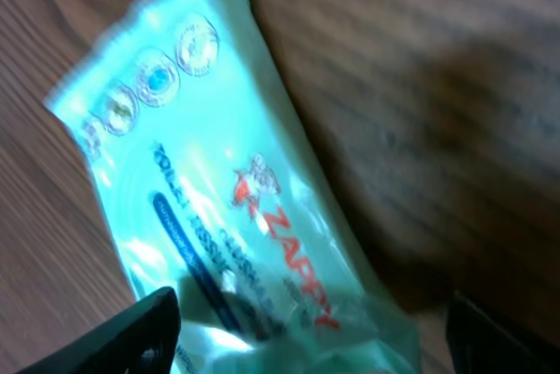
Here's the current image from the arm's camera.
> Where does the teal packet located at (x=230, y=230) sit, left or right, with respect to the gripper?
Left
